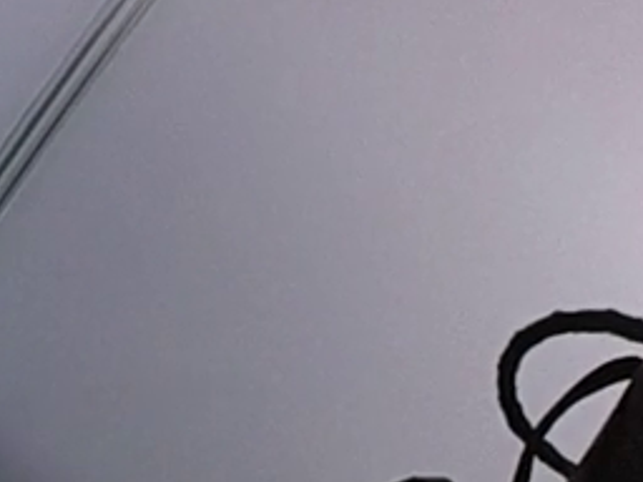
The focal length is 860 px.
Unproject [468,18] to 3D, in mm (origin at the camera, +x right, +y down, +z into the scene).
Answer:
(147, -213, 812)

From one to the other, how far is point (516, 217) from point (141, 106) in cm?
39.9

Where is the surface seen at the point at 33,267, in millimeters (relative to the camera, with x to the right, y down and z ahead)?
(-309, 27, 887)

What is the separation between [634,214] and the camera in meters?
0.749

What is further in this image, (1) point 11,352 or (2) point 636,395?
(1) point 11,352

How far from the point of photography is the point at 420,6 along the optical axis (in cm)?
82.6

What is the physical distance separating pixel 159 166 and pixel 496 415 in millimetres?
413

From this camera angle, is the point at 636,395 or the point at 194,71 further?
the point at 194,71

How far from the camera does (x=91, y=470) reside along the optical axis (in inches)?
32.79

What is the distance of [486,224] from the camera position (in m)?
0.780

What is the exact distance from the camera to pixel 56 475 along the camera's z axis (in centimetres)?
84.2

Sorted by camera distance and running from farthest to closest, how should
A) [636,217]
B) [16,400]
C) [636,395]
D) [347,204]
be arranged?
[16,400] → [347,204] → [636,217] → [636,395]

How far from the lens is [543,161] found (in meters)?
0.776

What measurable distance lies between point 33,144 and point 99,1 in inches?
6.80

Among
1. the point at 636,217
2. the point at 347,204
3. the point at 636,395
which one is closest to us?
the point at 636,395

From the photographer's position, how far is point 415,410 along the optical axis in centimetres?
76.8

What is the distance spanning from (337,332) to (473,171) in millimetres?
195

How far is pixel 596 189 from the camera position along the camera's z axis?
29.94 inches

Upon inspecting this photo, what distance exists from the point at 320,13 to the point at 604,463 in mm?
670

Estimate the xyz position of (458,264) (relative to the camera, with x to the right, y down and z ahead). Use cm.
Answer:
(12.5, 2.1, 78.0)

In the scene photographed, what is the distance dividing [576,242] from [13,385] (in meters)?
0.592

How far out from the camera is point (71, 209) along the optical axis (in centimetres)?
88.4

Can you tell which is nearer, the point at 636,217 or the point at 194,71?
the point at 636,217
